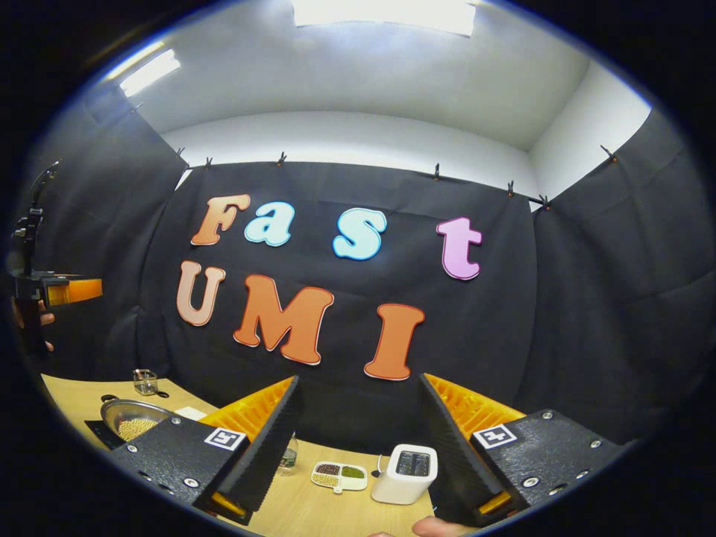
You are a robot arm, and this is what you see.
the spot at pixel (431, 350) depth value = 637 millimeters
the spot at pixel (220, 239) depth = 836 millimeters
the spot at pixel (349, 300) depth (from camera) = 697 millimeters
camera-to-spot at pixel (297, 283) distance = 737 millimeters
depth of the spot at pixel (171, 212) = 878 millimeters
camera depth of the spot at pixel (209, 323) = 753 millimeters
